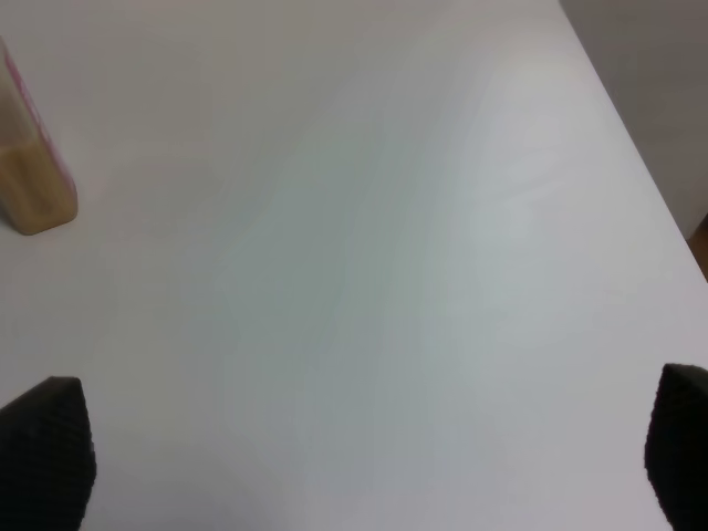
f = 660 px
real distance the spot at pixel (99, 479) to the spot at pixel (653, 465)	23 centimetres
the spot at pixel (97, 415) z distance from camera	30 centimetres
the spot at pixel (637, 423) → the spot at pixel (65, 449) length	27 centimetres
measured depth of the spot at pixel (53, 492)	10 centimetres
the spot at pixel (637, 423) z distance from camera	31 centimetres
estimated depth of the spot at pixel (99, 479)	28 centimetres
nearer of the spot at pixel (27, 420) and the spot at pixel (653, 465)	The spot at pixel (27, 420)
